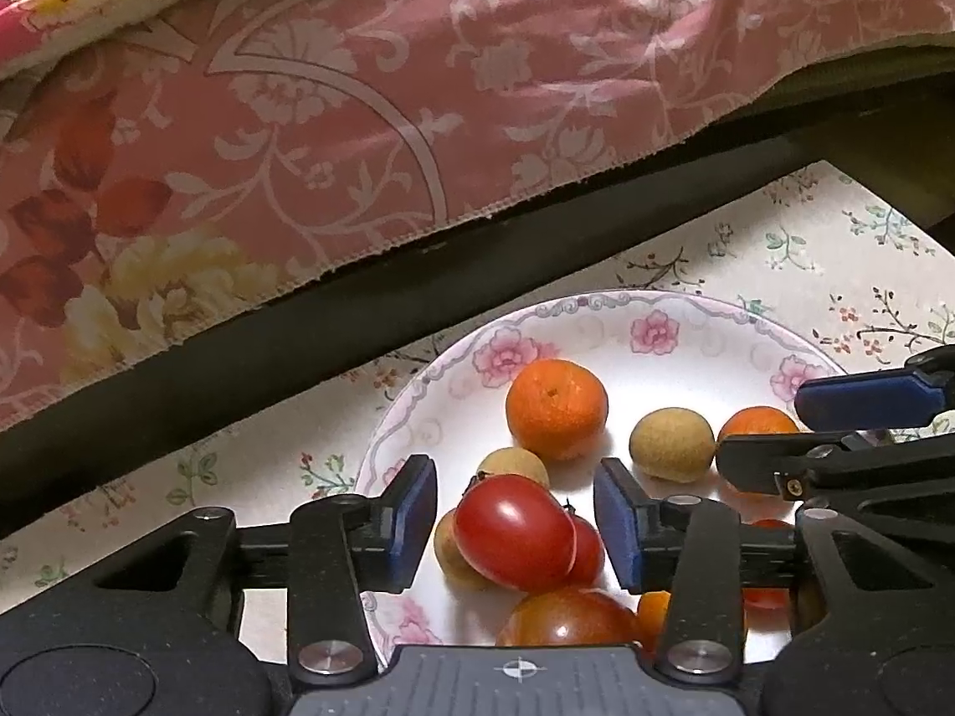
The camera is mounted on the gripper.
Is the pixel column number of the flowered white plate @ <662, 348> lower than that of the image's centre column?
no

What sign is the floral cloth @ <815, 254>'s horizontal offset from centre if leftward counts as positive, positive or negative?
negative

